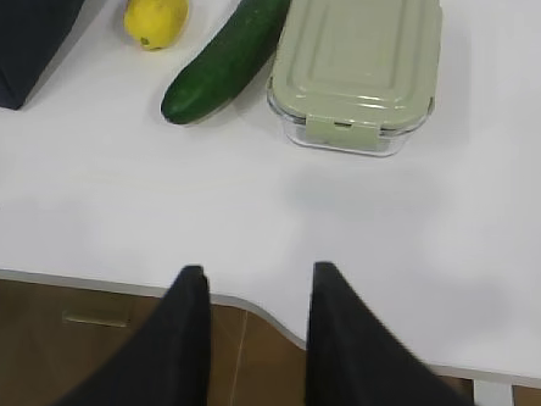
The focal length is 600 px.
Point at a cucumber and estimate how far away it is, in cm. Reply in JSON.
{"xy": [234, 56], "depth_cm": 42.6}
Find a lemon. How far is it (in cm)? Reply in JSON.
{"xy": [157, 4], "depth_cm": 45.9}
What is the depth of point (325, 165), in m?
0.410
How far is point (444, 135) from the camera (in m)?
0.417
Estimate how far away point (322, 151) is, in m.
0.416
